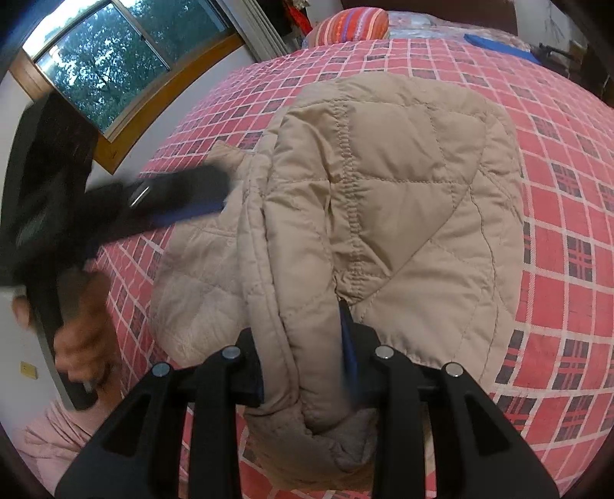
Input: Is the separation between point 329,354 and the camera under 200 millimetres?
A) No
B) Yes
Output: B
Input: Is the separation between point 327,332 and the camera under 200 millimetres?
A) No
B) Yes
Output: B
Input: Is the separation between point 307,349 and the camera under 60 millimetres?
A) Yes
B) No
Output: B
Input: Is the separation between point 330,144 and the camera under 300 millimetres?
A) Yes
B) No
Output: A
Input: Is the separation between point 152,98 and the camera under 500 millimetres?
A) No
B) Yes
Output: A
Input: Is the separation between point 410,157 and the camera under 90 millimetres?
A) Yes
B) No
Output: B
